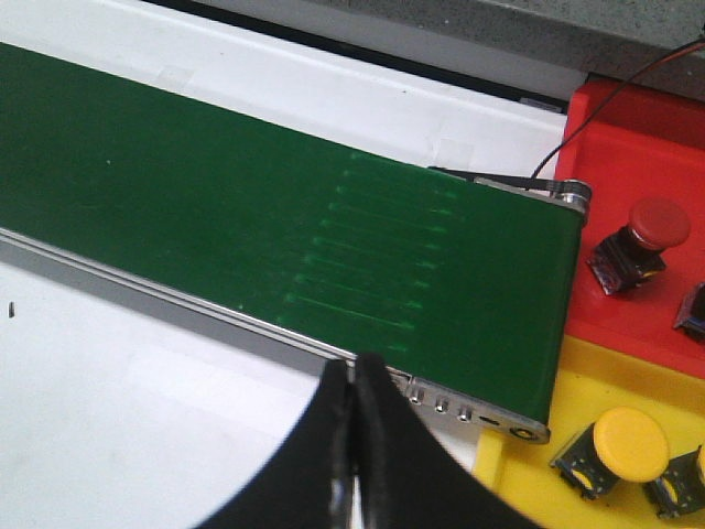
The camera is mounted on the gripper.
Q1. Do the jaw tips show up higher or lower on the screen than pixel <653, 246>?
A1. Lower.

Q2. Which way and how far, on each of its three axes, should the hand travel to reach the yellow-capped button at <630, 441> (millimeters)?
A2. Right: 142 mm / down: 121 mm / forward: 135 mm.

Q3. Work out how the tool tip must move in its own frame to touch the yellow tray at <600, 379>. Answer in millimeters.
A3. Right: 168 mm / down: 143 mm / forward: 224 mm.

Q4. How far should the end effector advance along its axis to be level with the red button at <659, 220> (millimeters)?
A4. Around 243 mm.

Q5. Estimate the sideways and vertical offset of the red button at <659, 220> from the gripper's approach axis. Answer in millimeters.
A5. Right: 196 mm / down: 35 mm.

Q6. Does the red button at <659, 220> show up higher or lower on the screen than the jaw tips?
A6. Higher.

